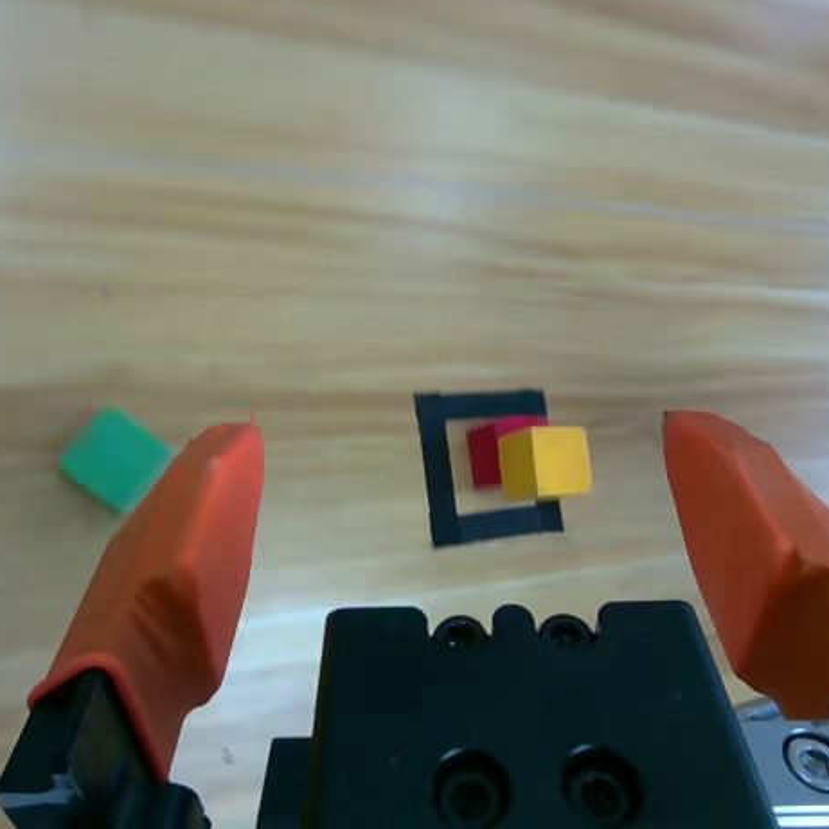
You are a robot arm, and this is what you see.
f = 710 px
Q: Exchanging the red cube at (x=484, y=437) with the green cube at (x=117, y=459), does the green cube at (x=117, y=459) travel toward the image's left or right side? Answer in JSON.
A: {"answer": "right"}
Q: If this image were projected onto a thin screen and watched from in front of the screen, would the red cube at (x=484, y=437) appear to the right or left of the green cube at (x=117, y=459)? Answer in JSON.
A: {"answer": "right"}
